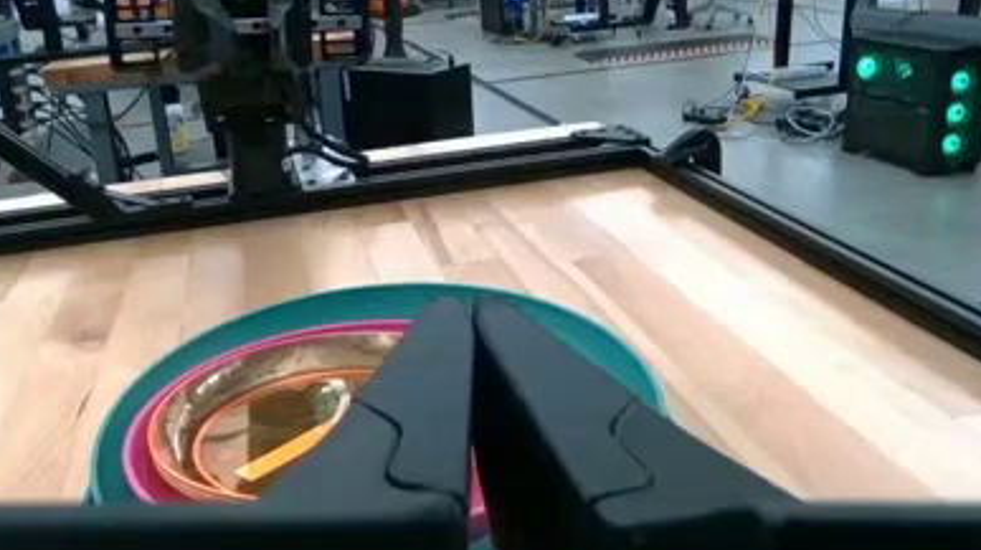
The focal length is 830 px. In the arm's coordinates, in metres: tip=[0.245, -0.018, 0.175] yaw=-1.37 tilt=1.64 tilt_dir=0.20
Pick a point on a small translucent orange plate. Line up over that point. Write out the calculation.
Small translucent orange plate: at (237, 406)
Spot straight below the gripper: below the picture
Error right in the picture ≈ -0.092 m
Error up in the picture ≈ 0.244 m
Picture right, in the arm's axes = (cos(yaw), sin(yaw)) = (cos(-1.37), sin(-1.37)) = (0.199, -0.980)
Picture up, in the arm's axes = (-sin(yaw), cos(yaw)) = (0.980, 0.199)
Move = error right · picture right + error up · picture up = -0.092 · (0.199, -0.980) + 0.244 · (0.980, 0.199) = (0.221, 0.139) m
Goal = tip + move = (0.245, -0.018) + (0.221, 0.139) = (0.466, 0.121) m
Length of the move = √(0.221² + 0.139²) = 0.261 m
Lined up to begin with (within 0.02 m)? 0.261 ≥ 0.02, so no
